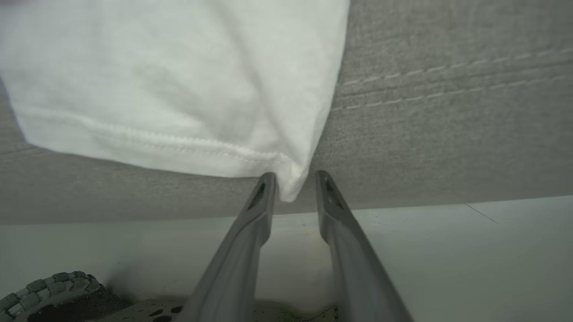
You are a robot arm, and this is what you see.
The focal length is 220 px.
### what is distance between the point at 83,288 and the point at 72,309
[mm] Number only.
32

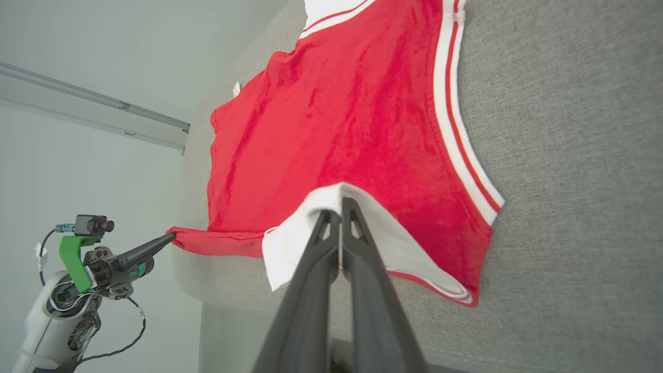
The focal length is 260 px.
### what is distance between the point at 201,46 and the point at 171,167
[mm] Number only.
576

